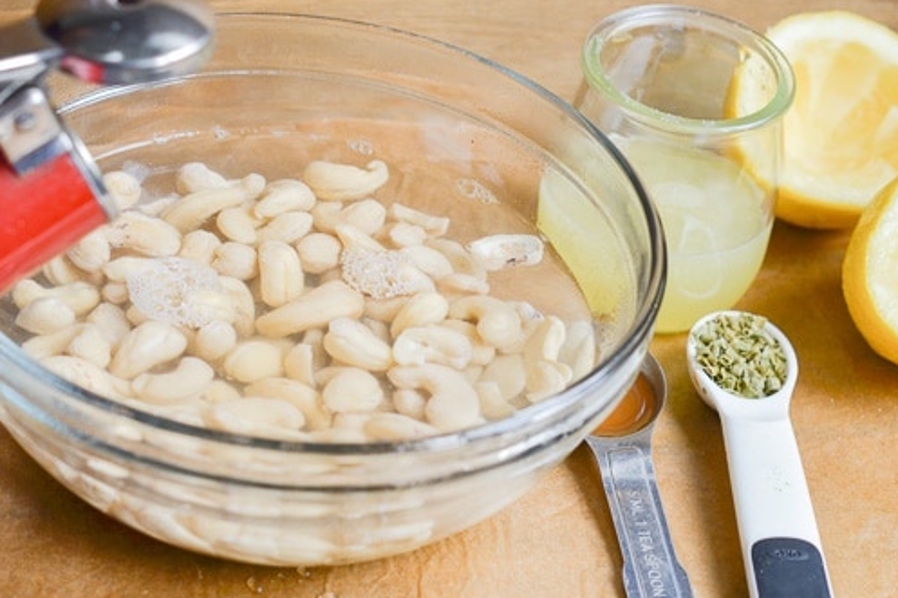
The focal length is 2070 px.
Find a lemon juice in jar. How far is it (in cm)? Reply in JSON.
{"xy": [692, 140], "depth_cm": 56.4}
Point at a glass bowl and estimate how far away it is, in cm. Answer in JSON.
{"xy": [436, 172], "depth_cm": 57.7}
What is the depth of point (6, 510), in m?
0.516
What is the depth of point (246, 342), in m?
0.510
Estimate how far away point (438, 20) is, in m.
0.636
